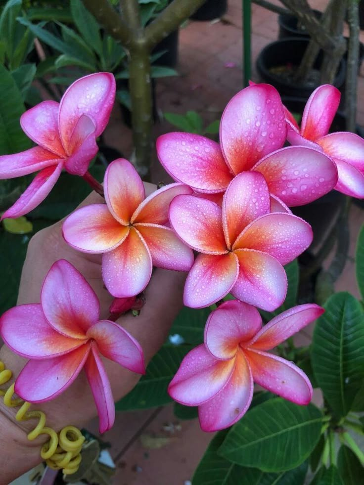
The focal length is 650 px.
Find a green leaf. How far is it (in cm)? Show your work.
Location: (238, 472)
Edge pixels: (198, 464), (304, 479)
Apparent size = √((304 - 198)² + (479 - 464)²) = 107 px
Real size ≈ 8.3 cm
Distance = focal length × real size / apparent size = 650 × 8.3 / 107 = 50.4 cm
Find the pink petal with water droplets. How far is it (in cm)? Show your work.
Location: (251, 126)
Edge pixels: (234, 173), (268, 85)
Apparent size = √((268 - 234)² + (173 - 85)²) = 94 px
Real size ≈ 4.7 cm
Distance = focal length × real size / apparent size = 650 × 4.7 / 94 = 32.5 cm
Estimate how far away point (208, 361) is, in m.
0.331
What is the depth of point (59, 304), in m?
0.326
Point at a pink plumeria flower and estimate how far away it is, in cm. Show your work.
Location: (249, 152)
Edge pixels: (157, 140), (333, 164)
Apparent size = √((333 - 157)² + (164 - 140)²) = 178 px
Real size ≈ 8.9 cm
Distance = focal length × real size / apparent size = 650 × 8.9 / 178 = 32.5 cm
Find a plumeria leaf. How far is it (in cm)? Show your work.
Location: (274, 436)
Edge pixels: (219, 453), (321, 421)
Apparent size = √((321 - 219)² + (453 - 421)²) = 107 px
Real size ≈ 7.7 cm
Distance = focal length × real size / apparent size = 650 × 7.7 / 107 = 46.8 cm
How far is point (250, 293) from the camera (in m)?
0.316
